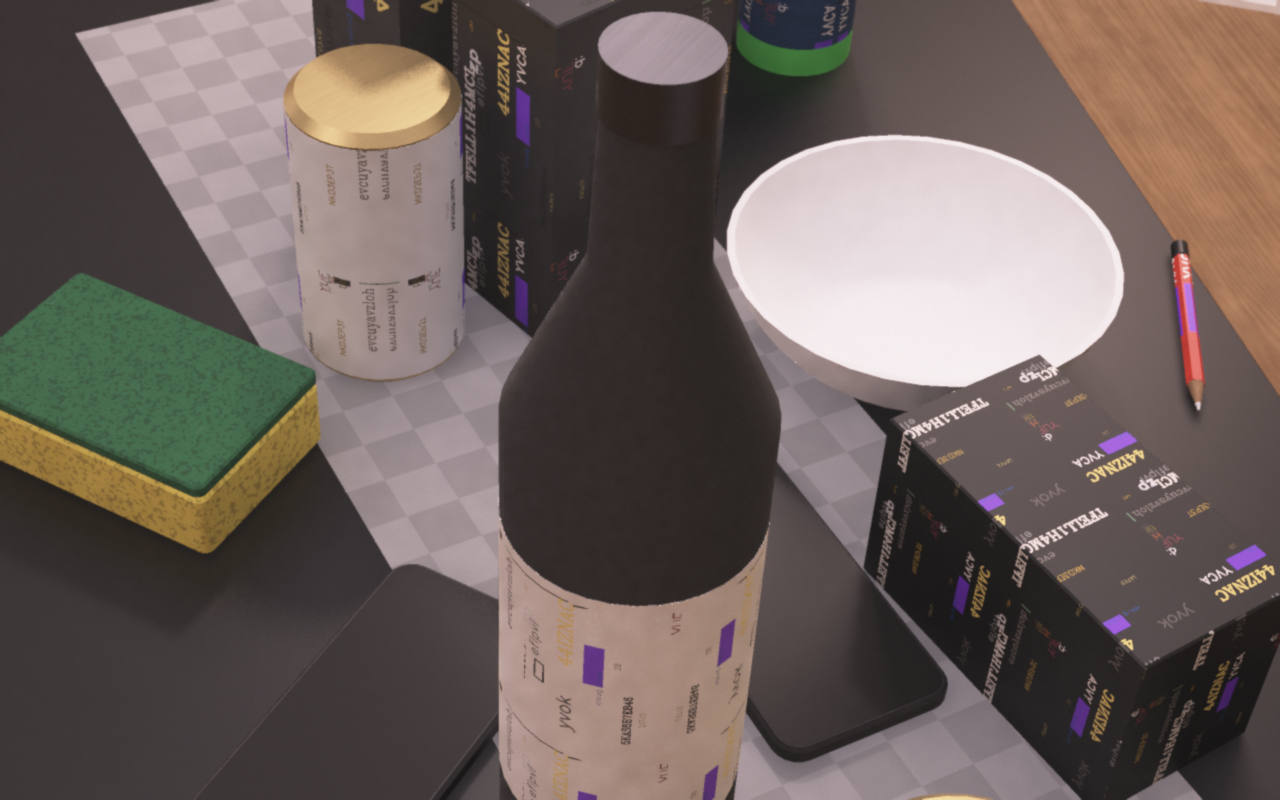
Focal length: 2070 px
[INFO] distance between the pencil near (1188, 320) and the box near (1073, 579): 24.5 cm
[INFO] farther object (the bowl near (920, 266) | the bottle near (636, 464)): the bowl
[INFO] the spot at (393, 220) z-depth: 77.4 cm
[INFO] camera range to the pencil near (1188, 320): 87.3 cm
